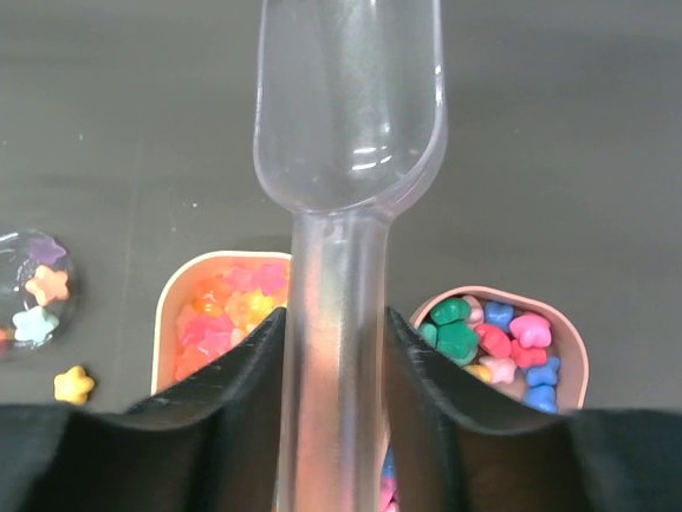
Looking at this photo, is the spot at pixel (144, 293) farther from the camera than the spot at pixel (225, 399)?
Yes.
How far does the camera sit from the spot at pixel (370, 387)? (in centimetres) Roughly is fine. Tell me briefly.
Looks like 12 cm.
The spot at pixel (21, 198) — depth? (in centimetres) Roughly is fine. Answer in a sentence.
Its depth is about 31 cm.
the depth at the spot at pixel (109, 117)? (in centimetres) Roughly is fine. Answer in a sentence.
Its depth is about 32 cm.
